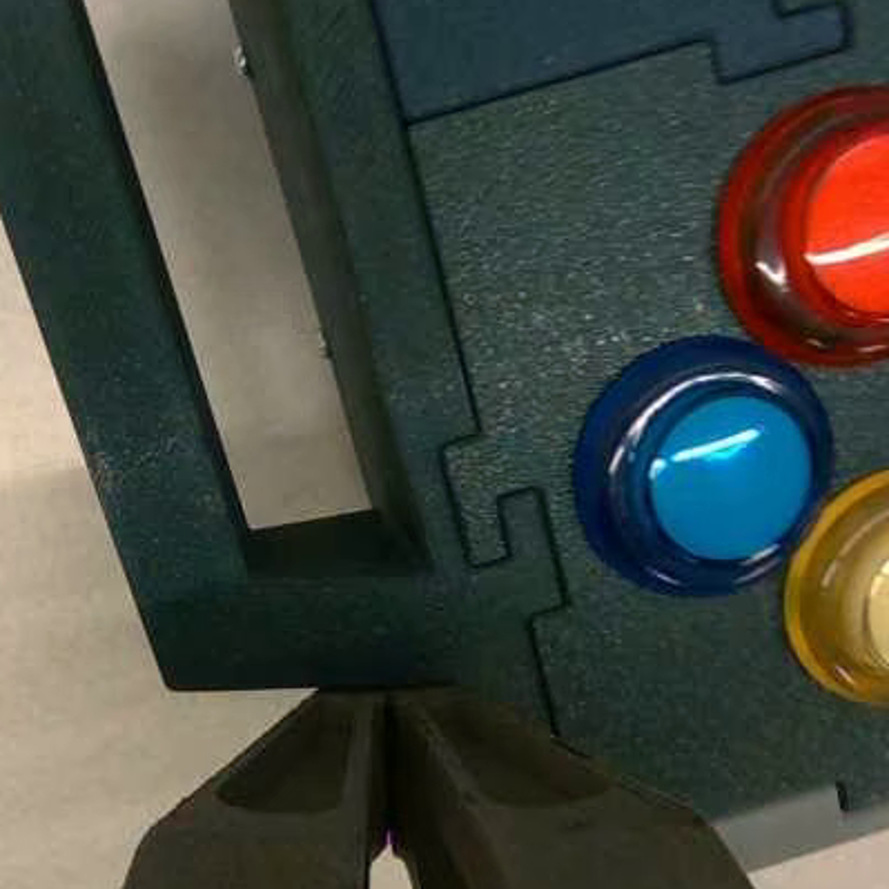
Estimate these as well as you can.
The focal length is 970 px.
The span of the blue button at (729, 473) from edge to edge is 2.0 centimetres.
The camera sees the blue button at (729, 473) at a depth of 11.4 centimetres.
